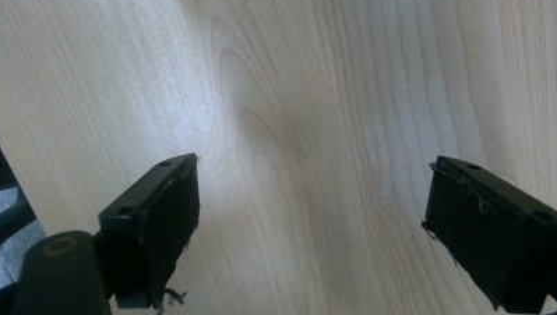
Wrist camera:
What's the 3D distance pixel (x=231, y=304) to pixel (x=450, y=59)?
The real-world distance between pixel (x=231, y=304) and pixel (x=450, y=59) is approximately 7.1 in.

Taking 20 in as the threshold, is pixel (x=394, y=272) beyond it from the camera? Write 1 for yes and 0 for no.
0

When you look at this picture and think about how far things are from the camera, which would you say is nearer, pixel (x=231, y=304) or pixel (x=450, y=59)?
Of the two, pixel (x=231, y=304) and pixel (x=450, y=59), the one nearest the camera is pixel (x=450, y=59).

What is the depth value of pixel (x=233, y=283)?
The depth of pixel (x=233, y=283) is 6.9 in.

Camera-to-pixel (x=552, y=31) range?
Pixel (x=552, y=31) is at a depth of 5.7 in.

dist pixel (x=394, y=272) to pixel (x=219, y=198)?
The distance from pixel (x=394, y=272) to pixel (x=219, y=198) is 4.3 in.

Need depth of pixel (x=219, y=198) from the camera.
Seen from the camera, pixel (x=219, y=198) lies at a depth of 6.4 in.

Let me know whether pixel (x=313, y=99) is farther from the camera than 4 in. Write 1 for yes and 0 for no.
1

